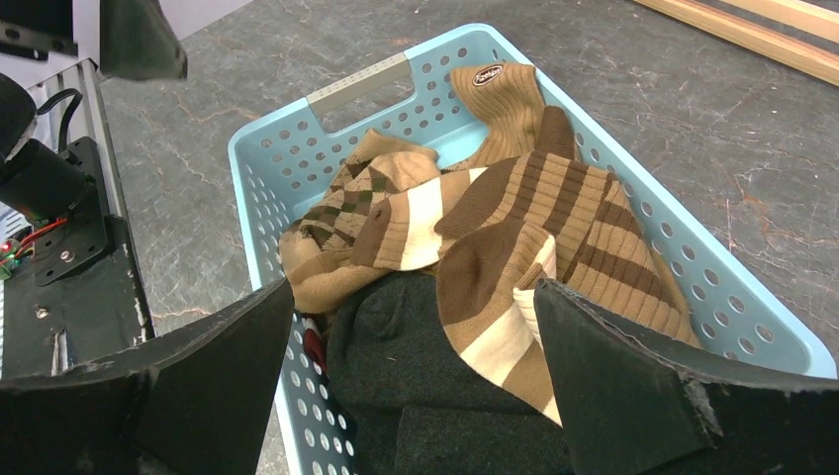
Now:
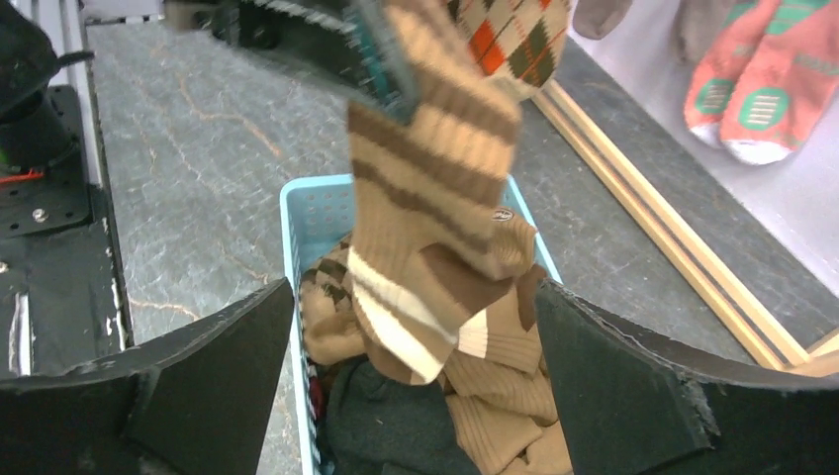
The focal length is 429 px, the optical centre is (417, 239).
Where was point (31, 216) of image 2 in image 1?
[60, 259]
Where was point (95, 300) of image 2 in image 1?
[122, 323]
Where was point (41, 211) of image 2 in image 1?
[67, 252]
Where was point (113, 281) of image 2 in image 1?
[136, 301]
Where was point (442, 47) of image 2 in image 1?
out of view
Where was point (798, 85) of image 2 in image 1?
out of view
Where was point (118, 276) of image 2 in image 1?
[140, 295]
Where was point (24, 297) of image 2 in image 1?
[62, 336]
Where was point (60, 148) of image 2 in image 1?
[77, 191]
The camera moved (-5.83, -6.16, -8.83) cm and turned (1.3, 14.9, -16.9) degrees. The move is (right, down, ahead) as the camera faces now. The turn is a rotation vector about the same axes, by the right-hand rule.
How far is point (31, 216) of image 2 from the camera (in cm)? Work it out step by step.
In image 1: (60, 259)
Lens distortion: small
With the camera's turn undone = (60, 259) rotated by (-1.3, -14.9, 16.9) degrees = (-173, 118)
Disparity in x = -173 − 31 = -204 px
Pixels from centre = -173 − 417 = -590 px
Depth = (focal length × move right − pixels from centre × move ahead) / disparity = (429 × (-5.83) − (-590) × (-8.83)) / (-204) = (-2501.07 − 5209.7) / (-204) = -7710.77 / (-204) = 37.8 cm
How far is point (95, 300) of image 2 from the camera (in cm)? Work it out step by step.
In image 1: (122, 323)
Lens distortion: small
With the camera's turn undone = (122, 323) rotated by (-1.3, -14.9, 16.9) degrees = (-102, 224)
Disparity in x = -102 − 95 = -197 px
Pixels from centre = -102 − 417 = -519 px
Depth = (focal length × move right − pixels from centre × move ahead) / disparity = (429 × (-5.83) − (-519) × (-8.83)) / (-197) = (-2501.07 − 4582.77) / (-197) = -7083.84 / (-197) = 36.0 cm
